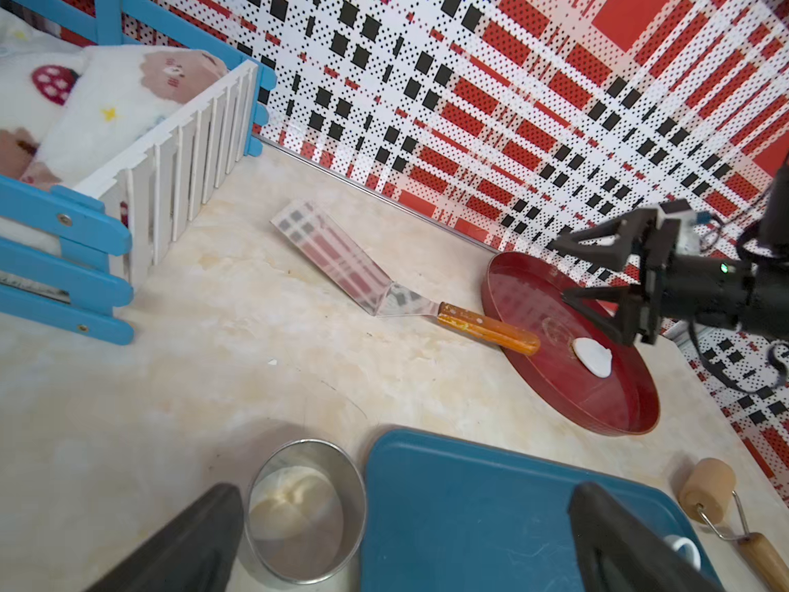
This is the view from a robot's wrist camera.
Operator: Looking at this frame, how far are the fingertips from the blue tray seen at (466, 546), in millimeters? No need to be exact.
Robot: 197mm
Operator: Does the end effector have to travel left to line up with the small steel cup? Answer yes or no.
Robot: yes
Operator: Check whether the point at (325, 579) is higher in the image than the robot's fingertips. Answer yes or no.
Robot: no
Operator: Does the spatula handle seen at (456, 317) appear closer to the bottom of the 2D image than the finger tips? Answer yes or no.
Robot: no
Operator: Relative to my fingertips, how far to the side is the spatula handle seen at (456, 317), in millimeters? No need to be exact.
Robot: right 63mm
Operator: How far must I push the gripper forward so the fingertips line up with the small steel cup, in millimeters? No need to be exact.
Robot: 76mm
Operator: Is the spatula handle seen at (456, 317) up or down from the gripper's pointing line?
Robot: down
